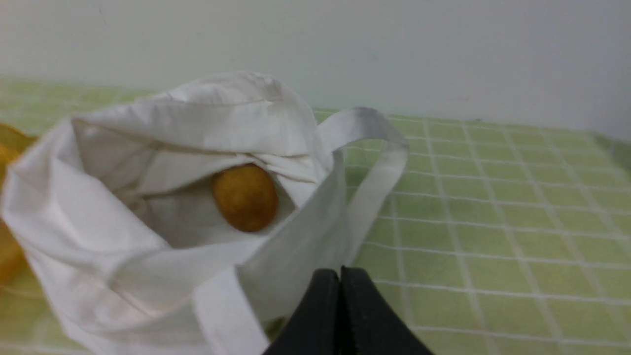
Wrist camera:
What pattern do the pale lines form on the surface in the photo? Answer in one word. Grid
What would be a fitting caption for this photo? A white cloth bag lies open on a green tiled surface with a round brownish-orange item inside.
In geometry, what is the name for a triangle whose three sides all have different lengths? It is called a scalene triangle.
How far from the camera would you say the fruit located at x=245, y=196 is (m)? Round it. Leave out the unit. 0.36
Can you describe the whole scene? An open white fabric bag with a strap rests on a green tiled surface, and a round brownish-orange object sits inside it. Something yellow-orange is partly visible at the left edge, and a plain pale wall stands behind. Dark gripper tips poke in at the bottom of the view.
